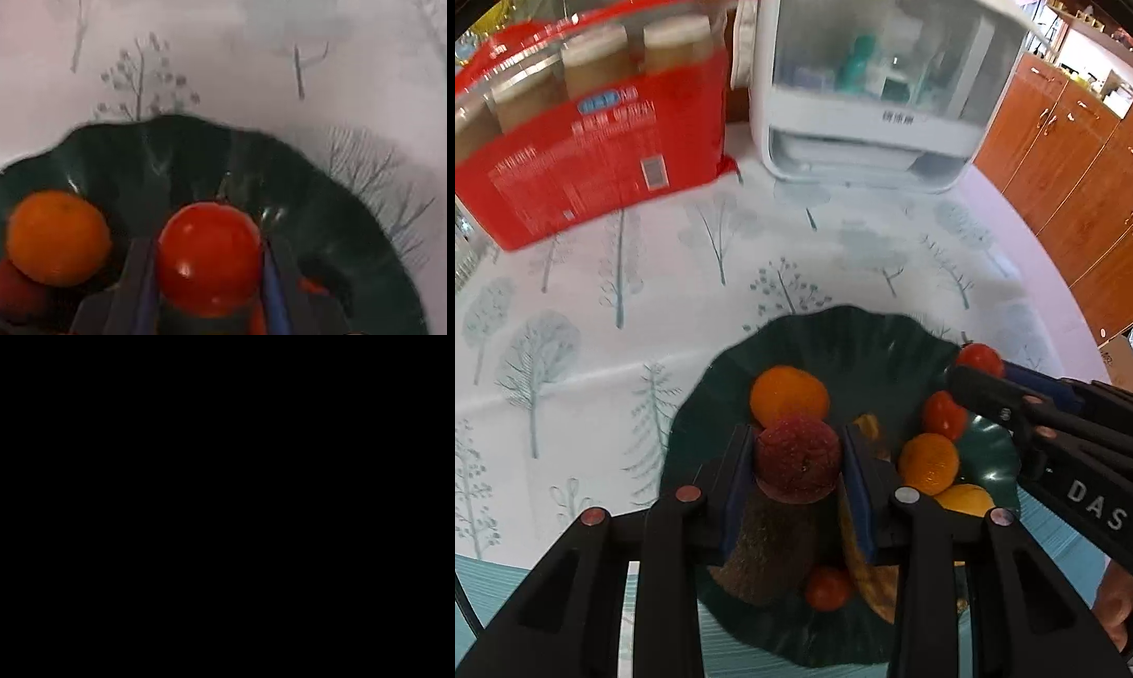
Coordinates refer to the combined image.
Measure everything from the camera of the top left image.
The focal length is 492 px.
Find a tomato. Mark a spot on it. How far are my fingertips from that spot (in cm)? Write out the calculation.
Where the fingertips would meet: at (212, 260), depth ≈ 12.9 cm
Tomato: at (210, 257), depth ≈ 11.2 cm
Forward = object depth − fingertip depth = 11.2 − 12.9 = -1.7 cm
Right of the fingertips ≈ -0.1 cm
Down from the fingertips ≈ -0.6 cm
Total distance = √(forward² + right² + down²) = √((-1.7)² + (-0.1)² + (-0.6)²) = 1.8 cm
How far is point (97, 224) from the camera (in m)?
0.205
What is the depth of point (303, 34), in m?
0.260
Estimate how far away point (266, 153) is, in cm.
20.7
